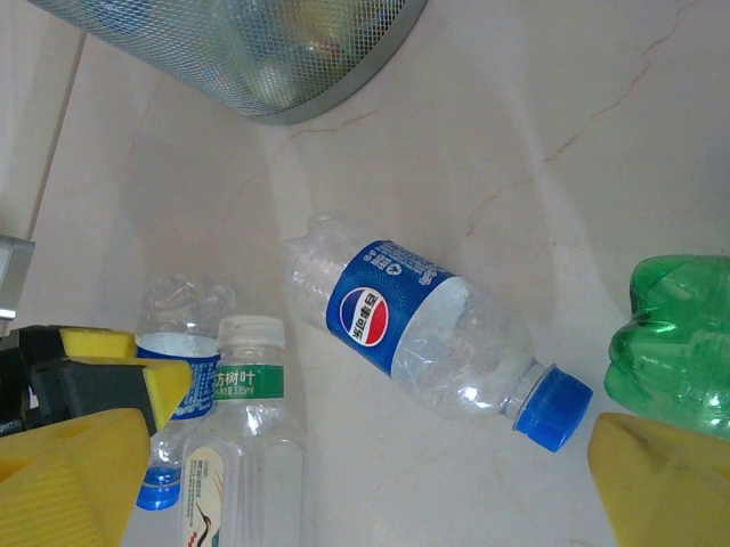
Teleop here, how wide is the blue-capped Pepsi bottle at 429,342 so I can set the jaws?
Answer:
Close to 5.4 centimeters.
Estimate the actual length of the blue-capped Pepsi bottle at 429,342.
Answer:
Maybe 15.2 centimeters.
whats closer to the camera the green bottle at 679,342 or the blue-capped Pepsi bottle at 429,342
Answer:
I'd say the green bottle.
